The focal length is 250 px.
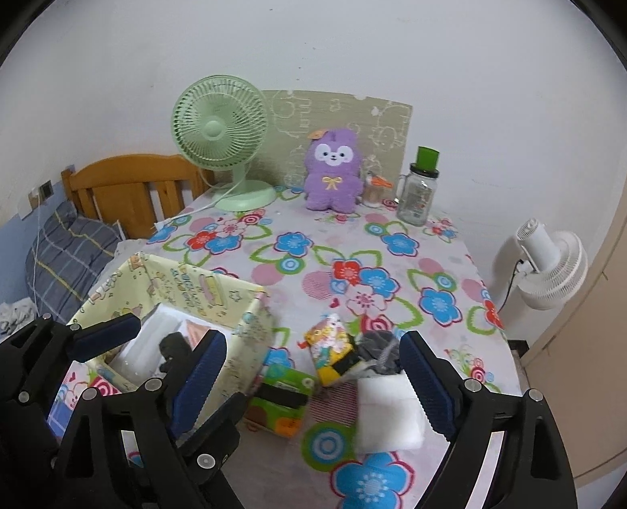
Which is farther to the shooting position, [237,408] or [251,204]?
[251,204]

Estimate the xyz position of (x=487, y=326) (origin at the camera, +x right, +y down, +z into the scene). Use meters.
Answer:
(0.284, 0.113, 0.318)

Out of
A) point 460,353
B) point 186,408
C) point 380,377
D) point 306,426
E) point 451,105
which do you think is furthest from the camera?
point 451,105

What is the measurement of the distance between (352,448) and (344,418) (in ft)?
0.117

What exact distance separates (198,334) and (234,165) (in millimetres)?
379

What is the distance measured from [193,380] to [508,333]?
4.620ft

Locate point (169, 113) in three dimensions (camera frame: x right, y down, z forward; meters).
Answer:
(-0.453, -0.454, 0.592)

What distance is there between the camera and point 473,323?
32.4cm

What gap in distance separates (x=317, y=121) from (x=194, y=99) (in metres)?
0.324

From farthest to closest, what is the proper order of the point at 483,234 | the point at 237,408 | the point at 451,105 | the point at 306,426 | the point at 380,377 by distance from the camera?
the point at 483,234
the point at 451,105
the point at 380,377
the point at 306,426
the point at 237,408

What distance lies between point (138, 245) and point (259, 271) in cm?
43.2

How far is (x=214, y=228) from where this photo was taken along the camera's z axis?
50.4 cm

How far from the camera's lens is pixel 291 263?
41.9 cm

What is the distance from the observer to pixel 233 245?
455 mm

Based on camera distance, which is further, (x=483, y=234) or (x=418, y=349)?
(x=483, y=234)

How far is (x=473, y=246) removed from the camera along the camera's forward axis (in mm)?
711

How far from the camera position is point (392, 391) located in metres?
0.220

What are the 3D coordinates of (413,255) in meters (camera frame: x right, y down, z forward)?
(0.197, 0.000, 0.460)

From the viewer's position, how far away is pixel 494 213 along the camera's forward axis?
632mm

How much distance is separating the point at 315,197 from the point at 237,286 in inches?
14.76

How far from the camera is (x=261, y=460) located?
0.173 metres

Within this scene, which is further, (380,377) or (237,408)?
(380,377)

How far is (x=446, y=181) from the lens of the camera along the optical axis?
617mm
